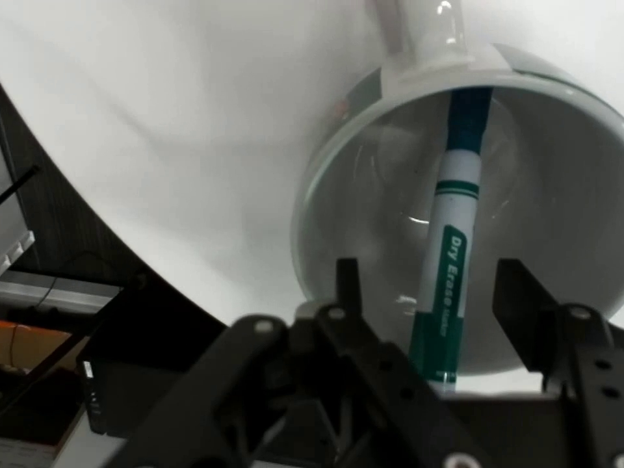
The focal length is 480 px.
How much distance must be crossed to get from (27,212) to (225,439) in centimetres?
137.0

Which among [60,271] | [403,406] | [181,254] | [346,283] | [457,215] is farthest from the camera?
[60,271]

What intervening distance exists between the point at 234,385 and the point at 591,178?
0.146 meters

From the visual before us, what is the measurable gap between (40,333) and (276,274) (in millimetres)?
1219

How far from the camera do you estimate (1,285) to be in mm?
1338

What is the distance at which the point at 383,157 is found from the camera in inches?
9.14

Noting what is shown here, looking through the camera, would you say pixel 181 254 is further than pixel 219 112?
Yes

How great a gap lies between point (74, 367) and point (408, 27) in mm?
1442

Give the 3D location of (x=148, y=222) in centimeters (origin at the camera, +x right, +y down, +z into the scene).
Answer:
(-9.5, -0.7, 28.5)

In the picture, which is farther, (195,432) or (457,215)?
(457,215)

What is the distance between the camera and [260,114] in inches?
9.44

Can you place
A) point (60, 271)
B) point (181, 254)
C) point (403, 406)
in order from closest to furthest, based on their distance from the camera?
1. point (403, 406)
2. point (181, 254)
3. point (60, 271)

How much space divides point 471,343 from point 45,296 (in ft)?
4.525

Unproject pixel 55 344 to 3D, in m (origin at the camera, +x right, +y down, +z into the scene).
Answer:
(-0.672, 0.290, 1.296)

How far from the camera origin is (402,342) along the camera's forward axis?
198 millimetres

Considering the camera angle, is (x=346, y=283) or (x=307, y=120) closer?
(x=346, y=283)

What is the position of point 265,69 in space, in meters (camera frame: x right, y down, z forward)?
(-0.022, -0.078, 0.227)

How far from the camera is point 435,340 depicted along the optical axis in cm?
17.4

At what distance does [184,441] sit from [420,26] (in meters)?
0.119

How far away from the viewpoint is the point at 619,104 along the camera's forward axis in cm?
21.5

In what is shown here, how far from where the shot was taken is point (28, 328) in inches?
50.37

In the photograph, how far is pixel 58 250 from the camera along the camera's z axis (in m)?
1.315

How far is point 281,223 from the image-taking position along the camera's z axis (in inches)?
10.78
